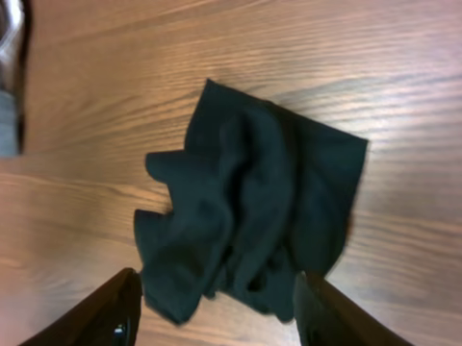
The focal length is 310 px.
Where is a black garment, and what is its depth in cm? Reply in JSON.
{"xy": [261, 178], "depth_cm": 28.7}
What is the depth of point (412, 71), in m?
0.260
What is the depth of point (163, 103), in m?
0.386
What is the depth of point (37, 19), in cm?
49.2
